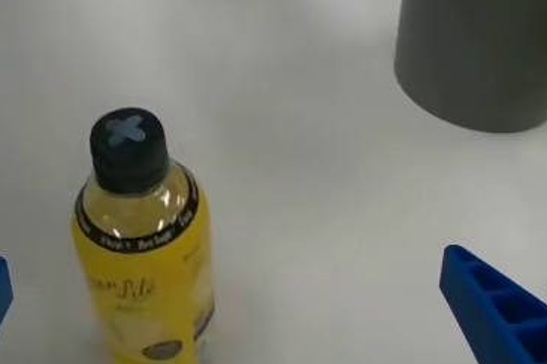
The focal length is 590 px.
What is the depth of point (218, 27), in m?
0.64
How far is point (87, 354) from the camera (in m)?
0.37
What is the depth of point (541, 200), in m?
0.47
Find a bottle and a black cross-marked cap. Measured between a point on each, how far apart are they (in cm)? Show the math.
Bottle: pixel (141, 234), depth ≈ 24.4 cm
Black cross-marked cap: pixel (126, 148), depth ≈ 22.7 cm
Gap in the image plane ≈ 3.8 cm
Depth gap = 24.4 − 22.7 = 1.7 cm
Straight-line distance = √(gap in the image plane² + depth gap²) = √(3.8² + 1.7²) = 4.2 cm
